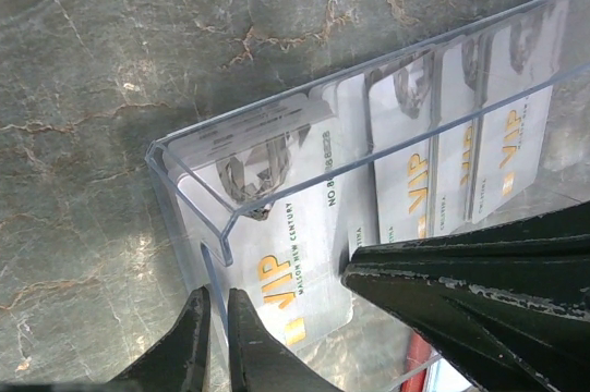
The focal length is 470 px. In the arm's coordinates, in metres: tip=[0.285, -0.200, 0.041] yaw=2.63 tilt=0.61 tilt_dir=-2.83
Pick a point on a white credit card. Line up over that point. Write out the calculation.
White credit card: pixel (400, 93)
Spot straight below the gripper: (182, 254)
Gap right in the image ≈ 0.088 m
Gap up in the image ≈ 0.054 m
Image right, in the arm's axes = (cos(yaw), sin(yaw)) = (cos(2.63), sin(2.63)) = (-0.872, 0.490)
Image up, in the arm's axes = (-sin(yaw), cos(yaw)) = (-0.490, -0.872)
Move = gap right × image right + gap up × image up = 0.088 × (-0.872, 0.490) + 0.054 × (-0.490, -0.872) = (-0.103, -0.004) m
Target = tip + move = (0.285, -0.200) + (-0.103, -0.004) = (0.182, -0.204) m
Length of the move = √((-0.103)² + (-0.004)²) = 0.103 m
Already lined up (within 0.02 m)? 0.103 ≥ 0.02, so no
